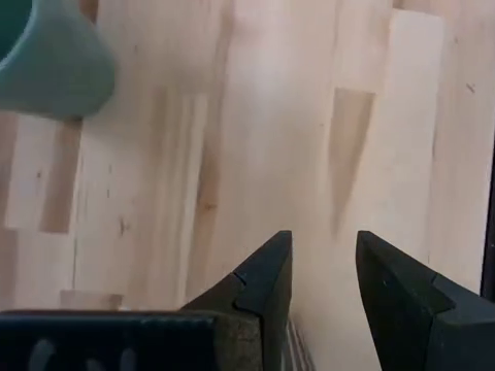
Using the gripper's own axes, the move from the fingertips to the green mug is 141 mm to the left, 57 mm up and 82 mm forward.
